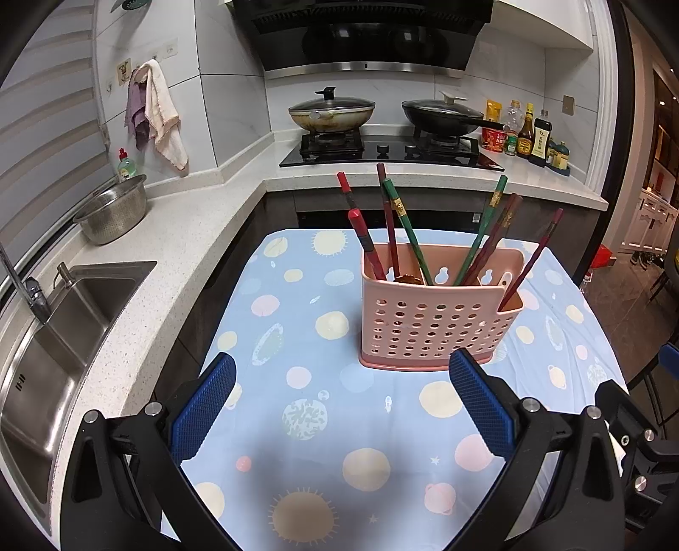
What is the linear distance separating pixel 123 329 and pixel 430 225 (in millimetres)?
816

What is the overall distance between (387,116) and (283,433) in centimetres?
124.6

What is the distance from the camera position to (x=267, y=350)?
1.084 ft

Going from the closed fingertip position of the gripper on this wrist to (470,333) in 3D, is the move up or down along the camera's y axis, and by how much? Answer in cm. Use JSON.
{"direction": "down", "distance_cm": 2.9}

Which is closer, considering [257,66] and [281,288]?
[281,288]

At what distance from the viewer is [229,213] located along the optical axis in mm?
534

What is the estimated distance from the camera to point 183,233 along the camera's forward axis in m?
0.486

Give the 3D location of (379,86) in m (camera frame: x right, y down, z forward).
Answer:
(0.176, -0.853, 0.949)

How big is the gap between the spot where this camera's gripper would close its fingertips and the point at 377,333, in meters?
0.147

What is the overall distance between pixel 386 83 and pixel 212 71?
76.2 cm

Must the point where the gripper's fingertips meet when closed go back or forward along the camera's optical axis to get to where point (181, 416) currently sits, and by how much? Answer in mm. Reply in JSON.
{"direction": "back", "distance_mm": 70}

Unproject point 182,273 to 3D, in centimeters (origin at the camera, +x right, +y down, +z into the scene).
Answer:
(-26.5, -0.4, 38.1)

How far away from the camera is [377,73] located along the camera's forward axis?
908 millimetres

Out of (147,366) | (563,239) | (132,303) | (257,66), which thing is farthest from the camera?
(257,66)

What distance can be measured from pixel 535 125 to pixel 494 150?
251 mm

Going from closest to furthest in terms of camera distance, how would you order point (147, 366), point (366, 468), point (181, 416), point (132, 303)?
point (181, 416) → point (366, 468) → point (147, 366) → point (132, 303)

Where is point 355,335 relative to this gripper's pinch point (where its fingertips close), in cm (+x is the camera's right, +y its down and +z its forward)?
(2.1, 4.6, 21.5)

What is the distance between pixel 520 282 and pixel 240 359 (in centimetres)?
36.2

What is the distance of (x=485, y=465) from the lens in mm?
195

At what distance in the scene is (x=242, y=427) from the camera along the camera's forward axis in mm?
248

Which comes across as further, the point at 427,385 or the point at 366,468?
the point at 427,385

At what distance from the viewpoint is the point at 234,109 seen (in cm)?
71.2

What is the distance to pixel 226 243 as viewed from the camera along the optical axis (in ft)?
1.611

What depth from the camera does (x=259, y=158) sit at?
0.879 metres

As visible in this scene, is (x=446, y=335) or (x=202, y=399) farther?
(x=446, y=335)

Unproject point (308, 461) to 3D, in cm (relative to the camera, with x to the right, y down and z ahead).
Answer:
(-3.3, 19.5, 22.1)

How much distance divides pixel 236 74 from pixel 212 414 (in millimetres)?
1022
